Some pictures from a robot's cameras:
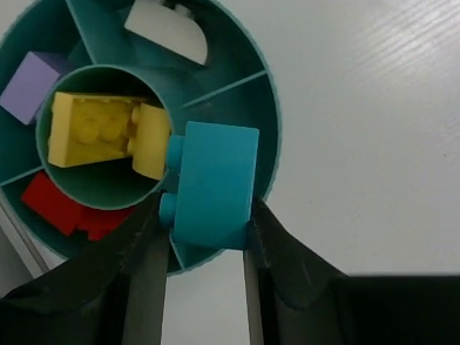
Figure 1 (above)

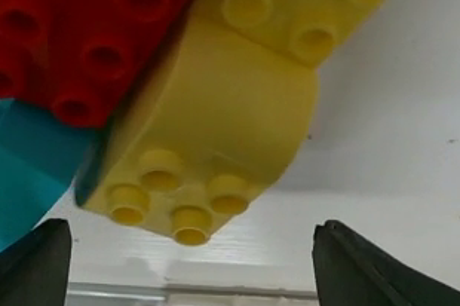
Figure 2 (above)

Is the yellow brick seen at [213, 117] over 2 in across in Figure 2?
nope
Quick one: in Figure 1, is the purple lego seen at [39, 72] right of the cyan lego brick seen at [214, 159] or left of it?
left
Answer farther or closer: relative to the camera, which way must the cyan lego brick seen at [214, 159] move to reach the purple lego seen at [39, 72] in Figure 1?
farther
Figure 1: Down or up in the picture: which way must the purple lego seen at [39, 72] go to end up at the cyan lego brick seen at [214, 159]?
down
